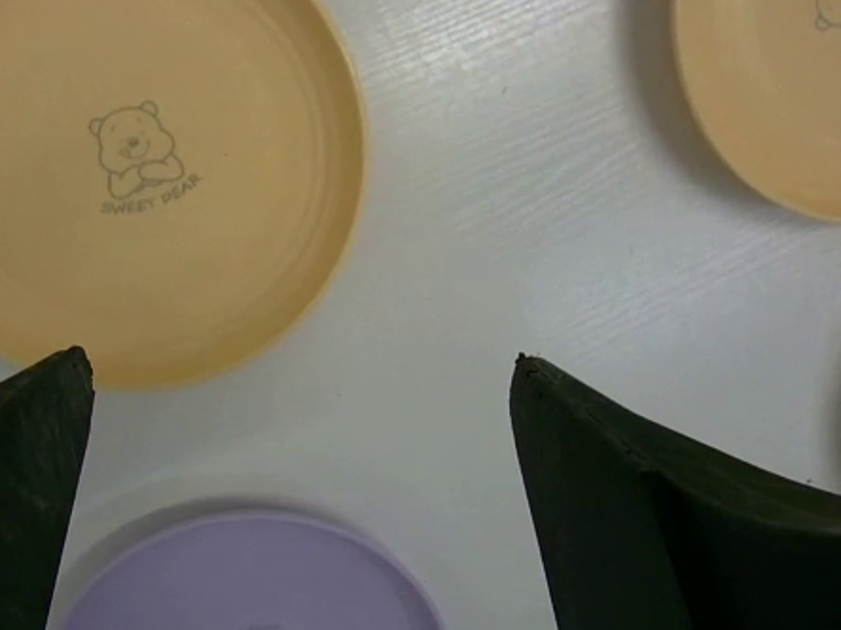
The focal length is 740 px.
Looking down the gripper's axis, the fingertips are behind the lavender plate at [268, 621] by 0.027 meters.
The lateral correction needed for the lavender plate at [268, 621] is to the left.
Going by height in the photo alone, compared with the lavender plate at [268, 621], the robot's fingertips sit higher.
